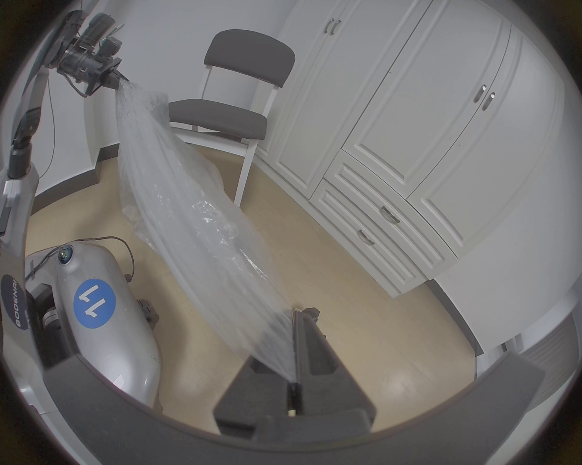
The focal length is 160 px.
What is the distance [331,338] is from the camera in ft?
1.77

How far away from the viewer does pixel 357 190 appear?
29.16 inches

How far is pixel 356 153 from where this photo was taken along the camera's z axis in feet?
2.23

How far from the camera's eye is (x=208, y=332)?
403 mm

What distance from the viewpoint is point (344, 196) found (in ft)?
2.64

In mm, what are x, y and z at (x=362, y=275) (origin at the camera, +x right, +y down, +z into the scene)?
(412, 245, 848)

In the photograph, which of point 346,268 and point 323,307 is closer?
point 323,307

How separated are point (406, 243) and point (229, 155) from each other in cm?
132.7

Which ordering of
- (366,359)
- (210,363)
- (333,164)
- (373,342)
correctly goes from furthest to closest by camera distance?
(333,164)
(373,342)
(366,359)
(210,363)

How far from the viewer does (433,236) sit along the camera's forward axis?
1.852 ft

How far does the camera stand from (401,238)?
0.67m

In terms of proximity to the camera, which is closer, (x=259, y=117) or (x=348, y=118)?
(x=259, y=117)

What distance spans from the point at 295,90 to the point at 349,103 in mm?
356

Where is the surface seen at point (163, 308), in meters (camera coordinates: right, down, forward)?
(-0.405, 0.238, 0.381)

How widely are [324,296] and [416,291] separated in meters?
0.89

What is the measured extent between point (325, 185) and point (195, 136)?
67.3 cm

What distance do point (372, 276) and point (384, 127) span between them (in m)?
0.79

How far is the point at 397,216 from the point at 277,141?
2.748 ft

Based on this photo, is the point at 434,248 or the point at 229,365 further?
the point at 434,248

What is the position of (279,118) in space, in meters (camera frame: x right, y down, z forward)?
(-0.074, -0.731, 0.863)

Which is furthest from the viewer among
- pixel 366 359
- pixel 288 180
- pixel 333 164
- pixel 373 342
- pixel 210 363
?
pixel 288 180

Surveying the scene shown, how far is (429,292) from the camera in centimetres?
105.8

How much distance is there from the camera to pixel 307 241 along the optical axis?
0.85 m
